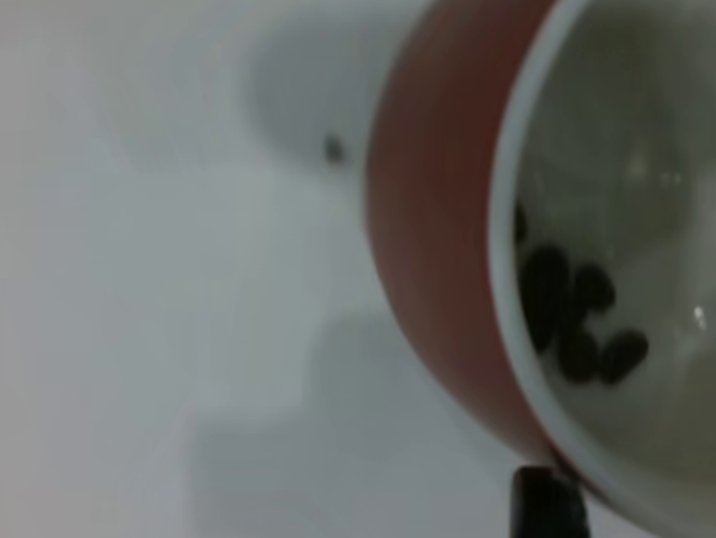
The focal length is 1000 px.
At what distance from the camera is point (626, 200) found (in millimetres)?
189

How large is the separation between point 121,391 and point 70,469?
1.8cm

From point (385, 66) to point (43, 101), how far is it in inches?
2.51

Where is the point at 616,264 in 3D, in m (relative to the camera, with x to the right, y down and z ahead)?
(0.050, -0.001, 0.191)

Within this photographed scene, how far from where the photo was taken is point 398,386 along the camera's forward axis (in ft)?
0.66

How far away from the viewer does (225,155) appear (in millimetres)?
192

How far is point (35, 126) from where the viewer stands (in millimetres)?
189

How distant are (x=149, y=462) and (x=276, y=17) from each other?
3.53 inches

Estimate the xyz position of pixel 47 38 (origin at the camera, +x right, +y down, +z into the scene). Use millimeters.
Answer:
(-57, -42, 187)

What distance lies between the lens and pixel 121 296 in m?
0.20

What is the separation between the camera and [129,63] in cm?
18.9

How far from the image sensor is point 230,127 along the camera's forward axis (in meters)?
0.19

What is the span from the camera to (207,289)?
0.20m

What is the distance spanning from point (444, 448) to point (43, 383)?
0.260ft

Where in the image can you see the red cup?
(449,236)
